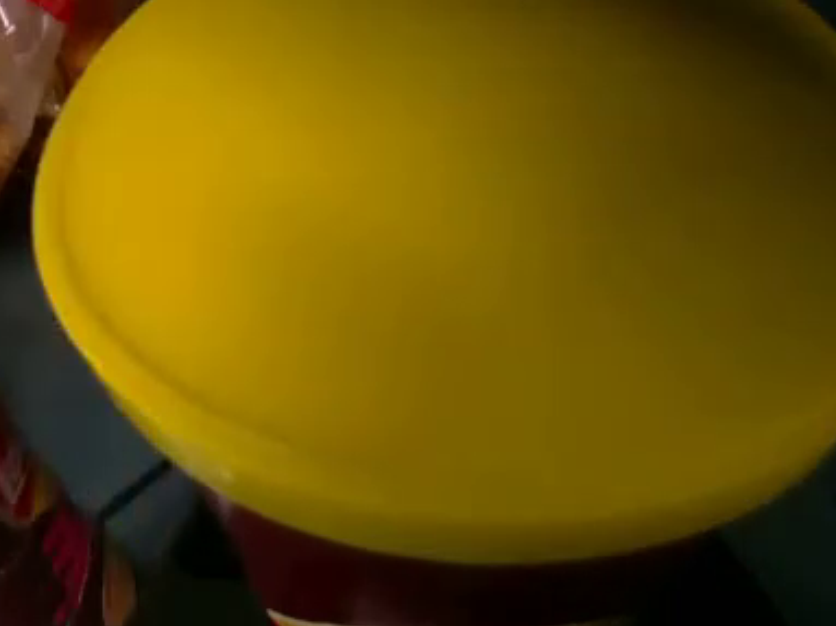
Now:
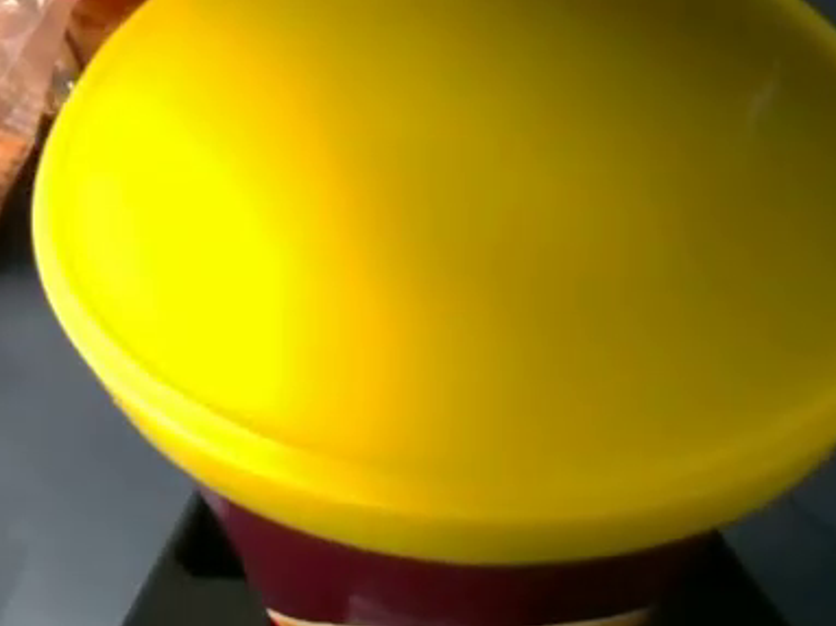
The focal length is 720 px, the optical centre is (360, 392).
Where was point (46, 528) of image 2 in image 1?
[60, 423]
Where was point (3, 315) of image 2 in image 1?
[2, 275]
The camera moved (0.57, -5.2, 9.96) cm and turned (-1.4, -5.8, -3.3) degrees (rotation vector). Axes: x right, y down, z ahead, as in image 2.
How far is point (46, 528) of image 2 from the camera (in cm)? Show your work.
Match in image 1: (60, 423)
Lens distortion: small
With the camera's turn undone = (60, 423) rotated by (1.4, 5.8, 3.3) degrees = (142, 390)
Parallax in y = 390 − 528 = -138 px
Pixels from centre = 390 − 392 = -2 px
Depth = (focal length × move down − pixels from centre × move ahead) / parallax = (720 × (-5.2) − (-2) × 9.96) / (-138) = (-3744 − (-19.92)) / (-138) = -3724.08 / (-138) = 27.0 cm
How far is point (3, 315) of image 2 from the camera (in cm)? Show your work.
Match in image 1: (2, 275)
Lens distortion: small
With the camera's turn undone = (2, 275) rotated by (1.4, 5.8, 3.3) degrees = (95, 245)
Parallax in x = 95 − 3 = 92 px
Pixels from centre = 95 − 360 = -265 px
Depth = (focal length × move right − pixels from centre × move ahead) / parallax = (720 × 0.57 − (-265) × 9.96) / 92 = (410.4 − (-2639.4)) / 92 = 3049.8 / 92 = 33.1 cm
